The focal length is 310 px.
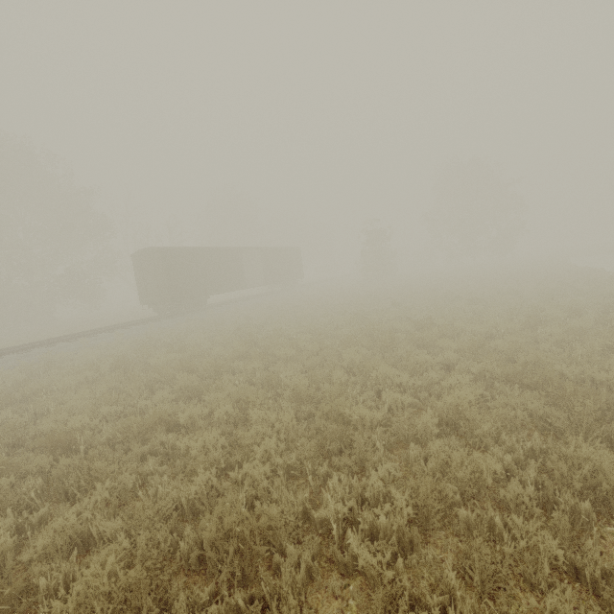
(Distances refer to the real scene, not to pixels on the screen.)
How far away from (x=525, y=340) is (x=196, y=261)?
2061 centimetres

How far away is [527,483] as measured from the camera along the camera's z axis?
12.0 feet

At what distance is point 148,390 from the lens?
916 centimetres

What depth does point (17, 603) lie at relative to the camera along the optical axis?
2891mm

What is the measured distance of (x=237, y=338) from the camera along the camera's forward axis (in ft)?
42.9

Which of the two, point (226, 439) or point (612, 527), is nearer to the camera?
point (612, 527)

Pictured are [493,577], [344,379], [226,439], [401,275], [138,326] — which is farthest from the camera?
[401,275]

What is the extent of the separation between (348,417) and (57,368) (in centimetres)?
1291

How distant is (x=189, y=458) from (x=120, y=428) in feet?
4.88

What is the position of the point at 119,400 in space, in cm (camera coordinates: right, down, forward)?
(-467, 233, 765)

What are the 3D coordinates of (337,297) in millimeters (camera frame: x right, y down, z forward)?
(2283, -688, 23188)

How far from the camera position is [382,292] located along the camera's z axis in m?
23.6

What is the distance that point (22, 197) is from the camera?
29750 millimetres

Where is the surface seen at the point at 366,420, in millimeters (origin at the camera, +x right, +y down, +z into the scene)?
(968, 1865, 5035)

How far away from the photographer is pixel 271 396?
696 centimetres

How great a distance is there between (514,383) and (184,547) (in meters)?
6.28

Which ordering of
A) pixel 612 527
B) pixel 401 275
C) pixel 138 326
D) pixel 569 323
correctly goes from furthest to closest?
pixel 401 275
pixel 138 326
pixel 569 323
pixel 612 527

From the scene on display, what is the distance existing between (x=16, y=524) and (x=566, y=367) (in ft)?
30.6

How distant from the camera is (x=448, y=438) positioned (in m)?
4.65

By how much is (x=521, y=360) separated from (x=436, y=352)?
7.34 feet

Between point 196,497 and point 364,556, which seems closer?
point 364,556
